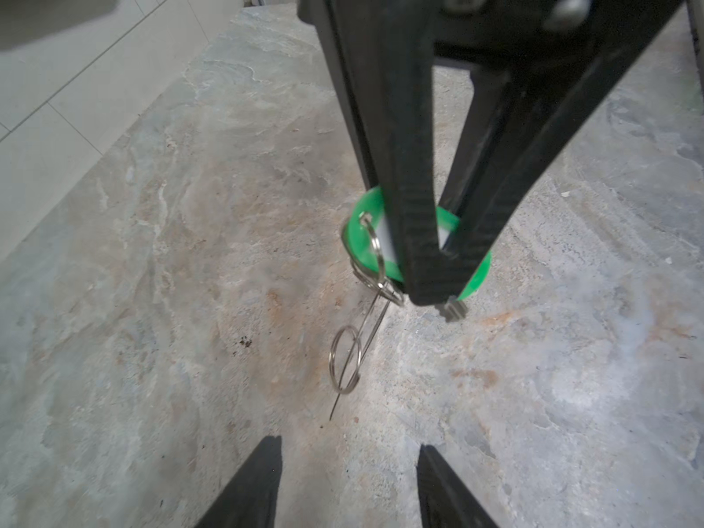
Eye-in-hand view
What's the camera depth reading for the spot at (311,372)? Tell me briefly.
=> Depth: 224 mm.
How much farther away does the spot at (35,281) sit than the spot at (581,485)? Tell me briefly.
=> Something like 179 mm.
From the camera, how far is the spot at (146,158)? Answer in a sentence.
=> The camera is 425 mm from the spot at (146,158).
